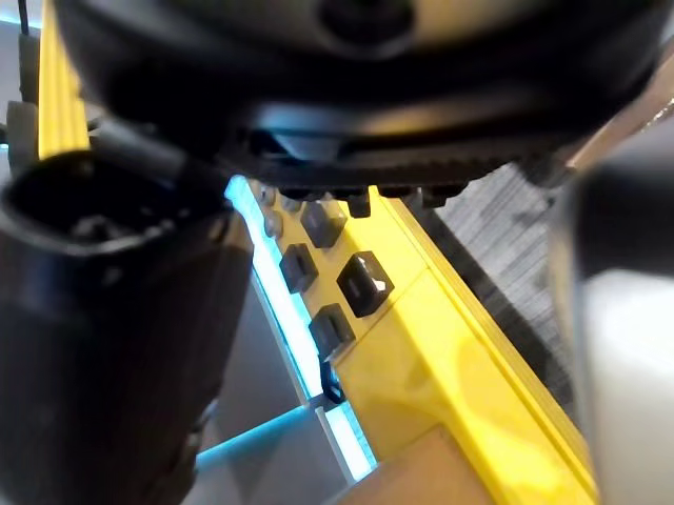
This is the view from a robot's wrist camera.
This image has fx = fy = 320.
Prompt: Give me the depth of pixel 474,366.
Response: Around 54.9 centimetres

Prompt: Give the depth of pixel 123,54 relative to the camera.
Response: Around 5.0 centimetres

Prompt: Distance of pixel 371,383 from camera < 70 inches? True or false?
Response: True

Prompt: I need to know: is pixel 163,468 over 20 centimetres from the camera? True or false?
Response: False

